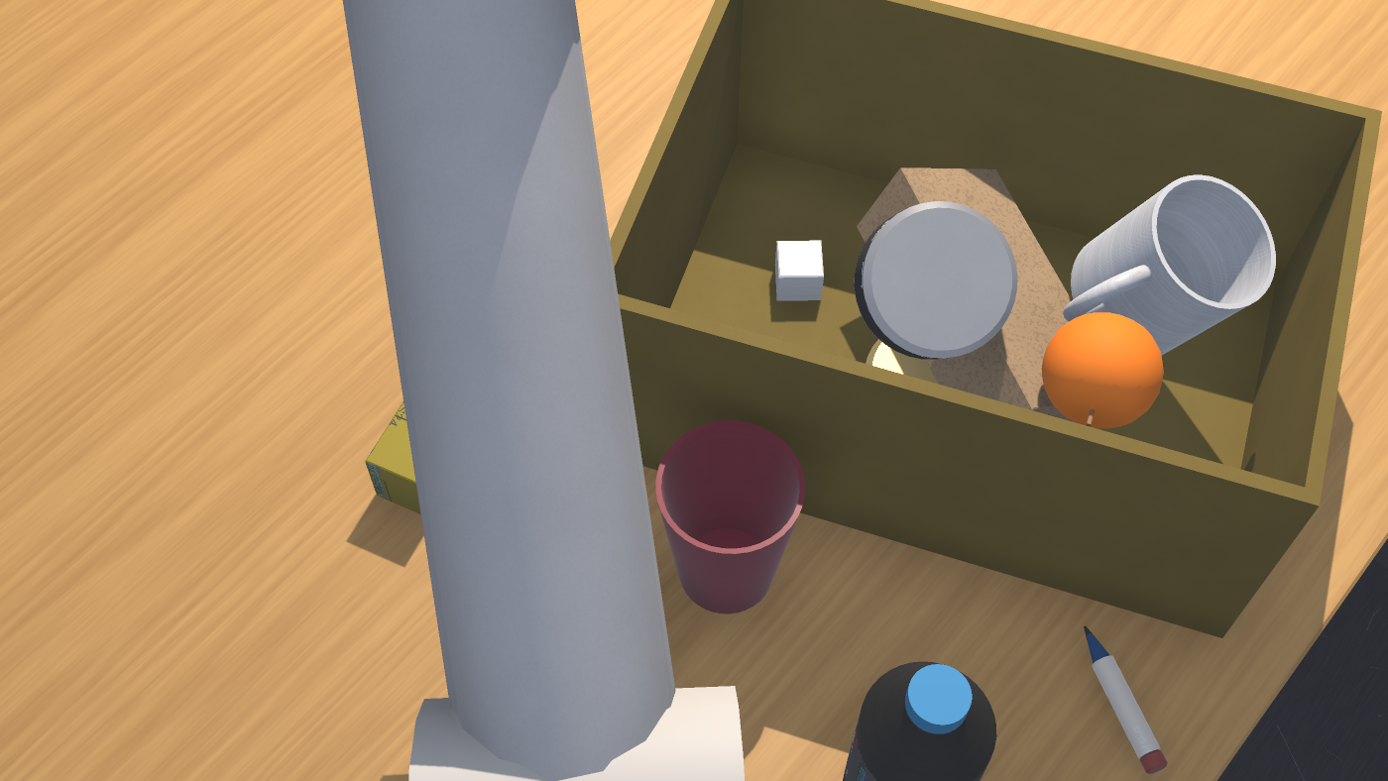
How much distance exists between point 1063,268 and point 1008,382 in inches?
7.51

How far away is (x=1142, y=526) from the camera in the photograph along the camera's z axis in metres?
0.887

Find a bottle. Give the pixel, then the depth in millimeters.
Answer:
(922, 727), 793 millimeters

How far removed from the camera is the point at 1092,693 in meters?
0.946

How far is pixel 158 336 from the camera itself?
106.3 cm

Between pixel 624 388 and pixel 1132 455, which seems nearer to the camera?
pixel 624 388

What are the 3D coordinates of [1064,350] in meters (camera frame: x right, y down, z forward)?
(0.196, -0.021, 0.888)

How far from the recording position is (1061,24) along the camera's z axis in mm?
1200

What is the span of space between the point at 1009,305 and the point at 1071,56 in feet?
0.549

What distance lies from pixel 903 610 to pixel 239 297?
465 mm

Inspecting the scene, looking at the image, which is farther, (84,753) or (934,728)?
(84,753)

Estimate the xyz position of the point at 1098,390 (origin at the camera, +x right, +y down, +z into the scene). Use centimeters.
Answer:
(21.1, 0.0, 87.8)

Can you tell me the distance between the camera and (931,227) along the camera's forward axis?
0.904 meters

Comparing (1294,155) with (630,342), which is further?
(1294,155)

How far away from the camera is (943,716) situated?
0.785m

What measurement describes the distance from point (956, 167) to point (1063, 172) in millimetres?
69

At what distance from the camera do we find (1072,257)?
1.094 metres

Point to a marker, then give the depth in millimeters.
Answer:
[1125, 707], 929 millimeters

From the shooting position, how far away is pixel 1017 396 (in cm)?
92.1
